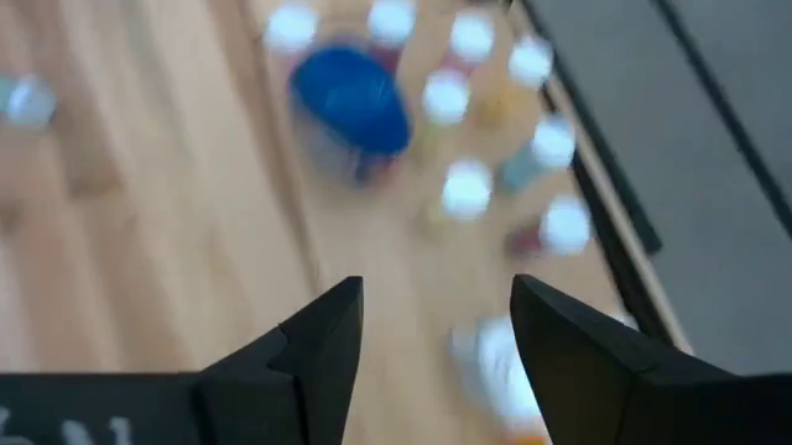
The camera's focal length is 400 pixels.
- How far is the large blue-lidded bottle located at (348, 104) in front of your fingers, counting only the direction they point in centimeters?
= 9.4
- How far is the small white-capped bottle located at (389, 38) in front of your fingers, counting only the direction they point in centimeters?
= 15.7
- What move in the plane at right angles to the fingers makes the tool tip face the small white-capped bottle located at (389, 38) head-on in centimeters?
= left 1.8 / up 7.6
- gripper cam: up or down to line up with the large blue-lidded bottle located at (348, 104)?
= up
